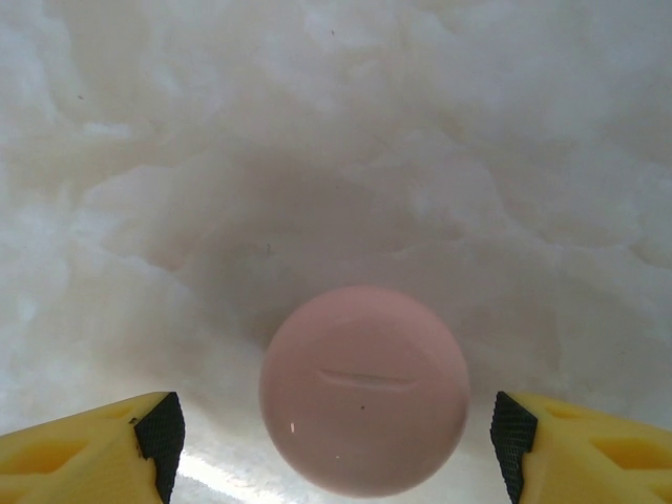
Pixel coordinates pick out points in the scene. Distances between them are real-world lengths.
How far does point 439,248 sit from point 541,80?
0.167 feet

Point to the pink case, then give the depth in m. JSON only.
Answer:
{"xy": [364, 392], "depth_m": 0.091}

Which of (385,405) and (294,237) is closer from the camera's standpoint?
(385,405)

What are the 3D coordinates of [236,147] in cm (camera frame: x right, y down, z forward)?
(-2.7, -3.0, 11.2)

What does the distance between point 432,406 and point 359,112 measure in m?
0.075

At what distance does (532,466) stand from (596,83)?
9.4cm

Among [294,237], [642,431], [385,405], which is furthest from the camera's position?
[294,237]

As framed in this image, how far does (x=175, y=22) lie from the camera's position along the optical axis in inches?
4.41

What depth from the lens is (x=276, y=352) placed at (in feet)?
0.320

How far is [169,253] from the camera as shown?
0.373ft

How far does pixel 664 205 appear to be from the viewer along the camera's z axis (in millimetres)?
105

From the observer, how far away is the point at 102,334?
0.115 metres

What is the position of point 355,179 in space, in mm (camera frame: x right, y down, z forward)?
(5, -21, 110)

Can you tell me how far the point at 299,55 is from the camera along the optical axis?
110mm

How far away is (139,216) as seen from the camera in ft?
0.374

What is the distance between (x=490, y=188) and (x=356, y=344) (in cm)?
5.4

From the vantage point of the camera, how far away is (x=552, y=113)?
0.349ft

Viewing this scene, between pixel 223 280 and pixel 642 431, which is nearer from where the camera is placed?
pixel 642 431
